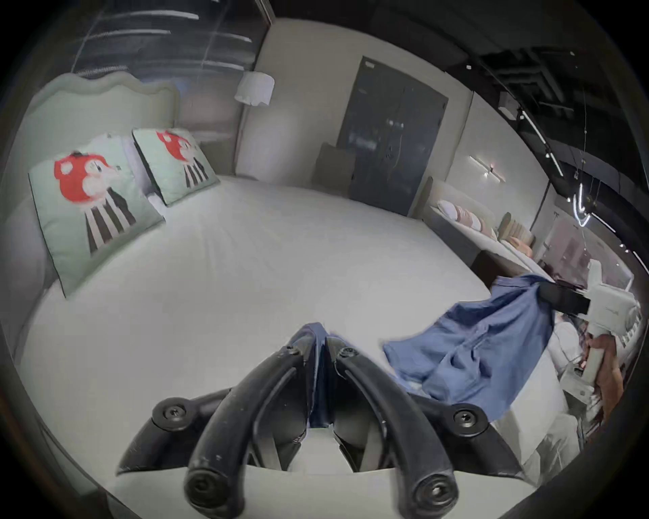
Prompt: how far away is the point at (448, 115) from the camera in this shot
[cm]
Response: 203.8

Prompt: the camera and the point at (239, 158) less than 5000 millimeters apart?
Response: yes

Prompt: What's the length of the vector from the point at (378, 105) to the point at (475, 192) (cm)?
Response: 235.0

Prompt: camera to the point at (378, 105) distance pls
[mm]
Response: 2041

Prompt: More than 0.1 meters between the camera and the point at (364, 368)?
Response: no

